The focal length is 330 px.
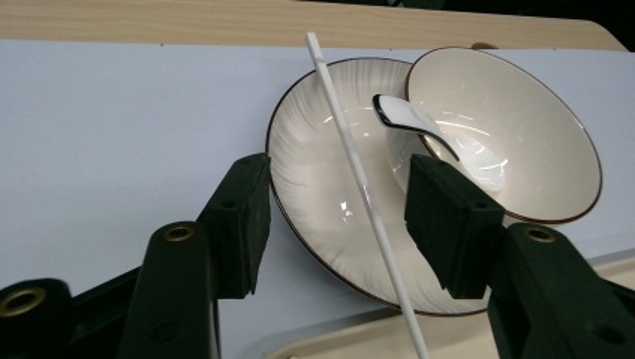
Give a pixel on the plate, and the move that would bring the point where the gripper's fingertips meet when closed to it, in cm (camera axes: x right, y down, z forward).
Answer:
[315,187], offset (-1.1, 0.3, 9.2)

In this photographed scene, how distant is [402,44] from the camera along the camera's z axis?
1.154 feet

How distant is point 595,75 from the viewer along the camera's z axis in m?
0.353

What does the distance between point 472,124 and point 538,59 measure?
204 millimetres

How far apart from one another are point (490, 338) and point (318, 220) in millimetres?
117

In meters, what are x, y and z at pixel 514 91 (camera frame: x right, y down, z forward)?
(0.125, -0.056, 0.205)

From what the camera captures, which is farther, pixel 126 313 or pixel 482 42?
pixel 482 42

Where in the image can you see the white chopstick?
[360, 180]

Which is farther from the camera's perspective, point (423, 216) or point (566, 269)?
point (423, 216)

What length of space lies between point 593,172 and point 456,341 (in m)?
0.116

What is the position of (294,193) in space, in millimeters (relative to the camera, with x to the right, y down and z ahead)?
(-14, 8, 191)

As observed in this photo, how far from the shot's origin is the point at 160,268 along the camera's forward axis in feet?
0.205

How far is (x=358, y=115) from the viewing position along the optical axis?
0.794ft

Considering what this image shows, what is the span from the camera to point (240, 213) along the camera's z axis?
76 millimetres

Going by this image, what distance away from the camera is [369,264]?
0.184 meters

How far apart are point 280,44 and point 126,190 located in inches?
7.88

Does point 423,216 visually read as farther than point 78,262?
No

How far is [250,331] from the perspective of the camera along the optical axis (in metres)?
0.162

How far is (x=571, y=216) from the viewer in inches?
5.89
